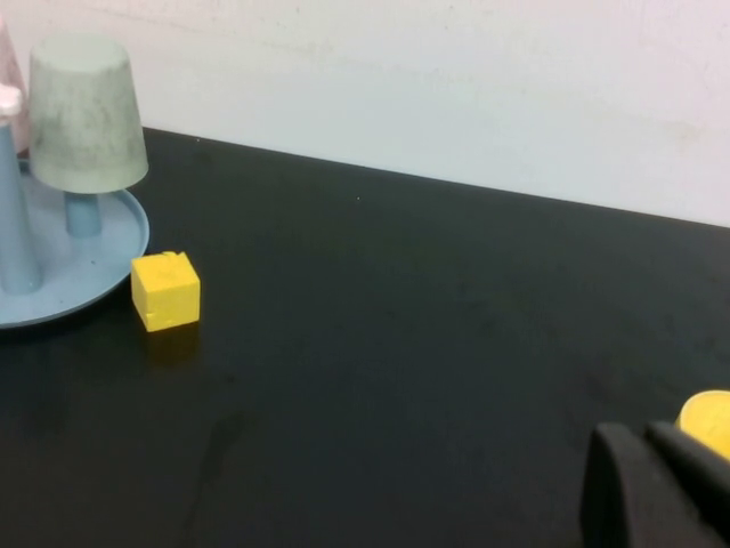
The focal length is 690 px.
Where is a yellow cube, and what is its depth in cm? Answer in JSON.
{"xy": [165, 282], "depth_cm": 36.4}
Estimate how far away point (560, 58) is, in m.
0.494
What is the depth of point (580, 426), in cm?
38.1
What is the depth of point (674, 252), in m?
0.535
